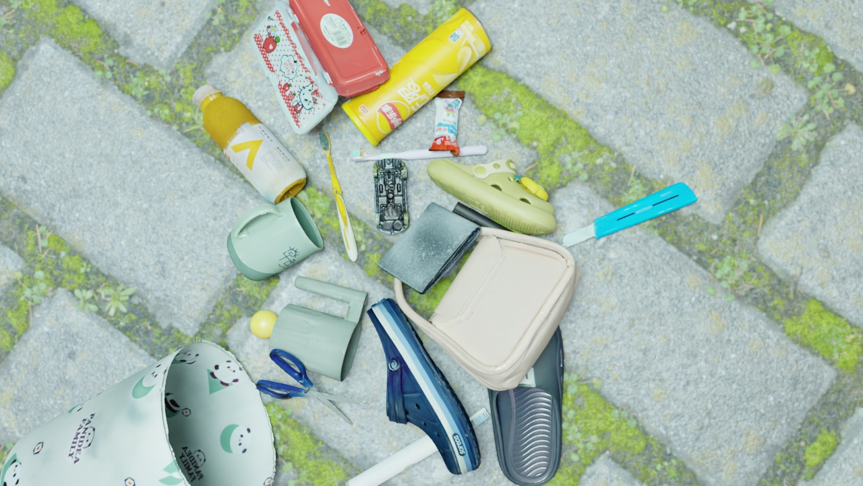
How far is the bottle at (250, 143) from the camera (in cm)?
85.4
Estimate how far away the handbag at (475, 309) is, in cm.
80.4
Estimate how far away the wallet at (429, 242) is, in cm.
82.2
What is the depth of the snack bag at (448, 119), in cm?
85.3
